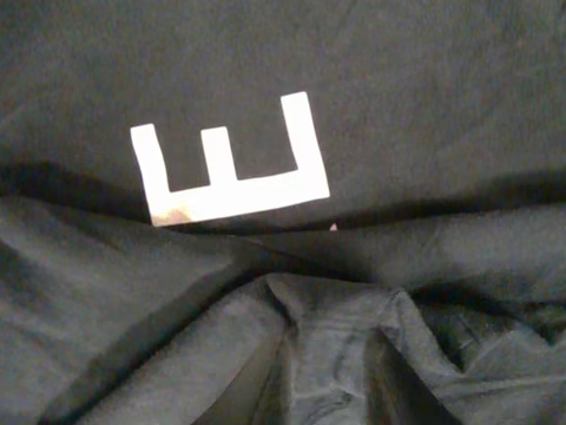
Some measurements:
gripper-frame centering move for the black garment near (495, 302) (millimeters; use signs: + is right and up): [72, -35]
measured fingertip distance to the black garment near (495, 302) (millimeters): 100
